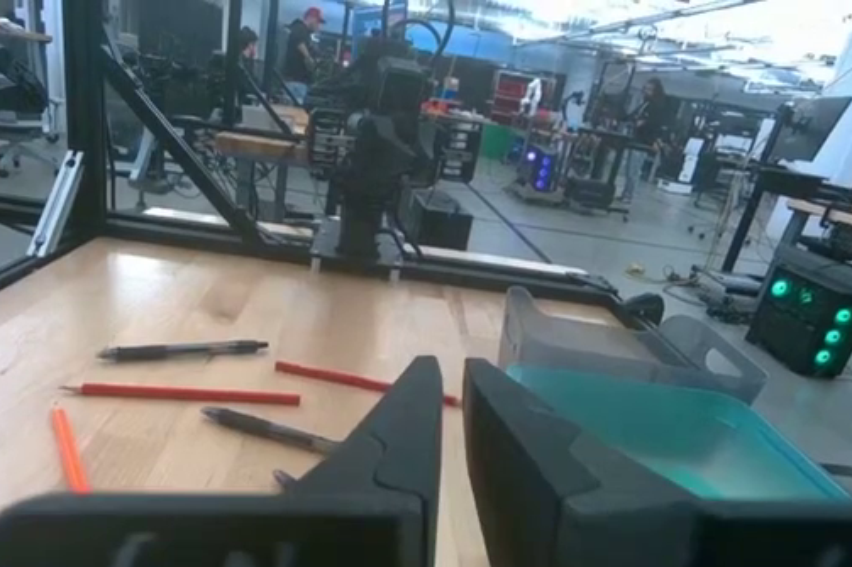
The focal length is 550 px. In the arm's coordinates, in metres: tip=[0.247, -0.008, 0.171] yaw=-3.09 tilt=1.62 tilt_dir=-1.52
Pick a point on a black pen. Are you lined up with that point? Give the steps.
Black pen: at (227, 417)
Going straight down, the gripper lands: below the picture
Offset right in the picture ≈ -0.101 m
Offset up in the picture ≈ 0.255 m
Picture right, in the arm's axes = (cos(yaw), sin(yaw)) = (cos(-3.09), sin(-3.09)) = (-0.999, -0.052)
Picture up, in the arm's axes = (-sin(yaw), cos(yaw)) = (0.052, -0.999)
Move = offset right × picture right + offset up × picture up = -0.101 × (-0.999, -0.052) + 0.255 × (0.052, -0.999) = (0.114, -0.249) m
New position = tip + move = (0.247, -0.008) + (0.114, -0.249) = (0.361, -0.257) m
Distance to move = √(0.114² + (-0.249)²) = 0.274 m
Lined up (within 0.02 m)? 0.274 ≥ 0.02, so no
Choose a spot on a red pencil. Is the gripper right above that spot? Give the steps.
Red pencil: at (314, 373)
Going straight down, the gripper lands: below the picture
Offset right in the picture ≈ -0.050 m
Offset up in the picture ≈ 0.343 m
Picture right, in the arm's axes = (cos(yaw), sin(yaw)) = (cos(-3.09), sin(-3.09)) = (-0.999, -0.052)
Picture up, in the arm's axes = (-sin(yaw), cos(yaw)) = (0.052, -0.999)
Move = offset right × picture right + offset up × picture up = -0.050 × (-0.999, -0.052) + 0.343 × (0.052, -0.999) = (0.068, -0.340) m
New position = tip + move = (0.247, -0.008) + (0.068, -0.340) = (0.315, -0.348) m
Distance to move = √(0.068² + (-0.340)²) = 0.347 m
Lined up (within 0.02 m)? 0.347 ≥ 0.02, so no
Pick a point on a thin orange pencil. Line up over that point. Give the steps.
Thin orange pencil: at (61, 425)
Going straight down, the gripper lands: below the picture
Offset right in the picture ≈ -0.204 m
Offset up in the picture ≈ 0.225 m
Picture right, in the arm's axes = (cos(yaw), sin(yaw)) = (cos(-3.09), sin(-3.09)) = (-0.999, -0.052)
Picture up, in the arm's axes = (-sin(yaw), cos(yaw)) = (0.052, -0.999)
Move = offset right × picture right + offset up × picture up = -0.204 × (-0.999, -0.052) + 0.225 × (0.052, -0.999) = (0.215, -0.214) m
New position = tip + move = (0.247, -0.008) + (0.215, -0.214) = (0.462, -0.222) m
Distance to move = √(0.215² + (-0.214)²) = 0.303 m
Already lined up (within 0.02 m)? 0.303 ≥ 0.02, so no
